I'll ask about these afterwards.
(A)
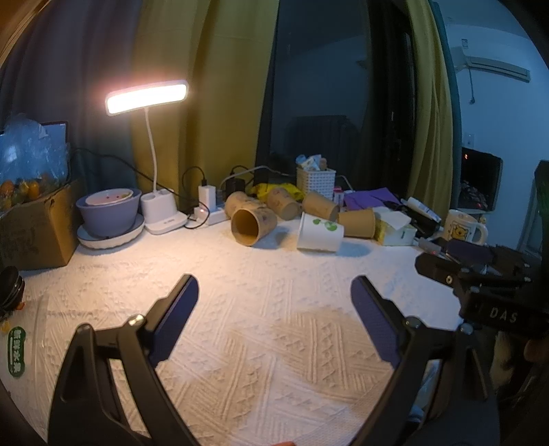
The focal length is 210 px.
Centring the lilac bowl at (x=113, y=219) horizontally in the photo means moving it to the right.
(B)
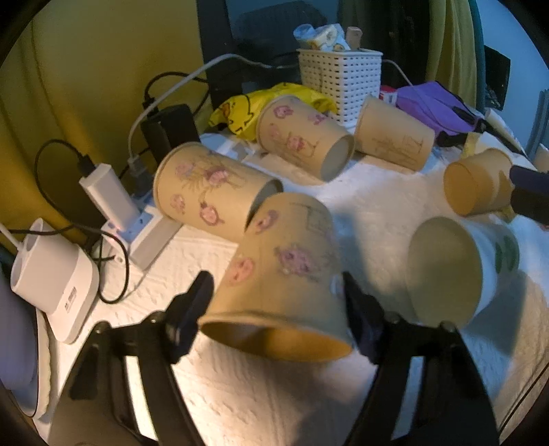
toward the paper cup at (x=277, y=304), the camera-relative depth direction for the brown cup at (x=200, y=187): closer
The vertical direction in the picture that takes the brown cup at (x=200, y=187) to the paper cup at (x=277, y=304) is down.
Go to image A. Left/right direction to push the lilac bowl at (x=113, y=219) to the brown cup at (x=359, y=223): right.
